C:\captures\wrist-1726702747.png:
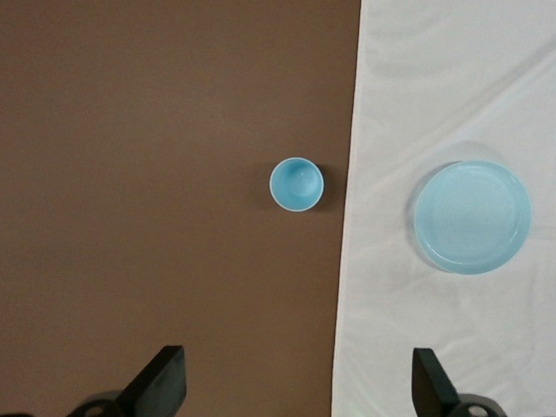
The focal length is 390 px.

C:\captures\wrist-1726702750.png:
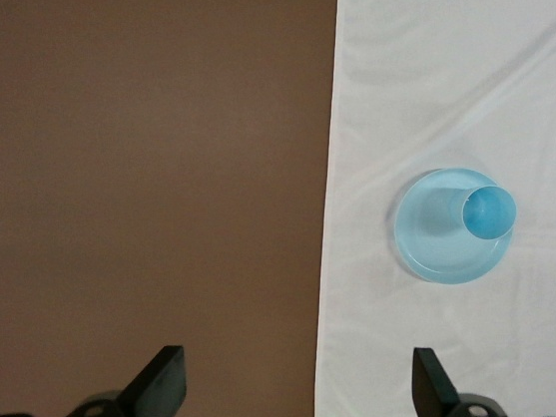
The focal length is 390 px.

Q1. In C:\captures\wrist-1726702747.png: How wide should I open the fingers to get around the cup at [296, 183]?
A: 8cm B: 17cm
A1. A

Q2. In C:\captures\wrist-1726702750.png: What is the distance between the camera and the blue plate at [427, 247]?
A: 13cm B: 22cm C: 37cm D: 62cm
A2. D

